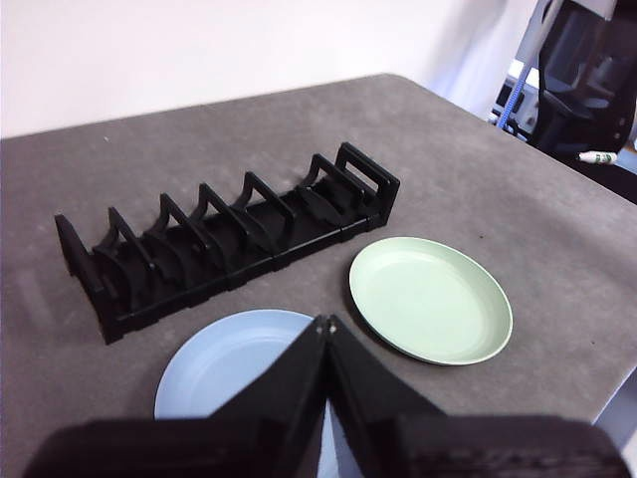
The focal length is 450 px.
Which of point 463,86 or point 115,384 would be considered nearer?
point 115,384

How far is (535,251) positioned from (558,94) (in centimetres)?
105.8

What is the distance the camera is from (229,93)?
0.887 metres

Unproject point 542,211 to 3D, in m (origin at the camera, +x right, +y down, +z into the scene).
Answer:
(0.374, -0.048, 0.784)

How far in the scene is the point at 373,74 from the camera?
3.742 ft

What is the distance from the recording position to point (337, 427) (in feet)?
0.351

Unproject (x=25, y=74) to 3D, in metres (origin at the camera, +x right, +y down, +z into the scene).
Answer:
(-0.426, -0.235, 0.641)

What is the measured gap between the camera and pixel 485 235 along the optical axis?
70.1 cm

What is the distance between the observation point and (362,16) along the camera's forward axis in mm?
1001

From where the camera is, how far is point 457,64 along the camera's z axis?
1.354 meters

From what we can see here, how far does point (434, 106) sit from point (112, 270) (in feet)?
2.706

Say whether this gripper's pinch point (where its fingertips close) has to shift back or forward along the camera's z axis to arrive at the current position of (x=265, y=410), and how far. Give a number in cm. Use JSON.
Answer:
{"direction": "back", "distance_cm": 5.3}

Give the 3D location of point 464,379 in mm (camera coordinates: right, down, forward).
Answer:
(150, 152, 493)

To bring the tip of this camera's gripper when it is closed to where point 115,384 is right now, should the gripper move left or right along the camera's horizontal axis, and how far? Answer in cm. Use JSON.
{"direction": "left", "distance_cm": 19.4}

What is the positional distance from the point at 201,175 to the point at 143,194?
0.305 ft

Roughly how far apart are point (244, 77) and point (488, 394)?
0.714 metres

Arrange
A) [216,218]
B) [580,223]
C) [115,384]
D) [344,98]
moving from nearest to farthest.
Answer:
[115,384] → [216,218] → [580,223] → [344,98]

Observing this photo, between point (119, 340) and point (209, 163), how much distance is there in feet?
1.117

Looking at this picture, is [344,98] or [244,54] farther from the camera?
[344,98]

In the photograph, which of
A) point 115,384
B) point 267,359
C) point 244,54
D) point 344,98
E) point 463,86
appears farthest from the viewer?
point 463,86

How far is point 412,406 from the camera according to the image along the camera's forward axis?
0.082m

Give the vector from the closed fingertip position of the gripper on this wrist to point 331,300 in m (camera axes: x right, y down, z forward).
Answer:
(0.007, 0.046, 0.411)

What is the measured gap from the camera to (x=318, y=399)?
0.111 meters

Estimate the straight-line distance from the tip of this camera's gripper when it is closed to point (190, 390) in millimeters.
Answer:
335

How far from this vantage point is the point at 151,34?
0.725m

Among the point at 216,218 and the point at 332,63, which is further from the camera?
the point at 332,63

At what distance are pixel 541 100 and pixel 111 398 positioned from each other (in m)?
1.593
